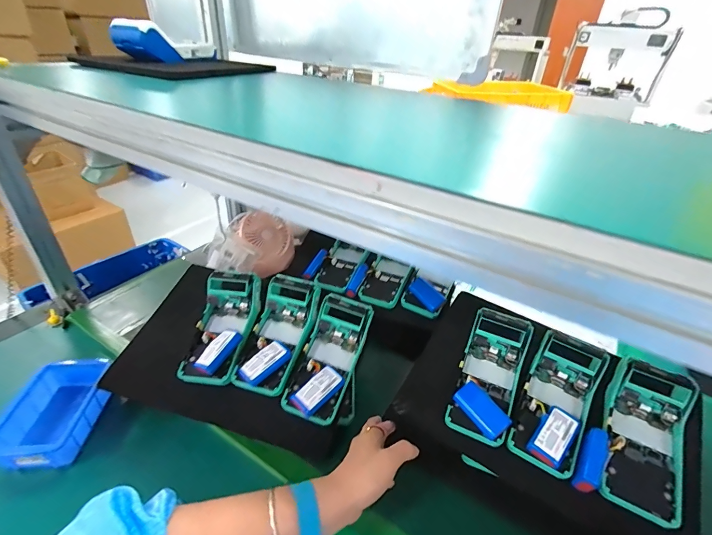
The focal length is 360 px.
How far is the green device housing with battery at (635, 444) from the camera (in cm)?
42.5
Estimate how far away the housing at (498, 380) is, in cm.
49.1
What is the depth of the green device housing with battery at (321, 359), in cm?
51.0
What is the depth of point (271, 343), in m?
0.505
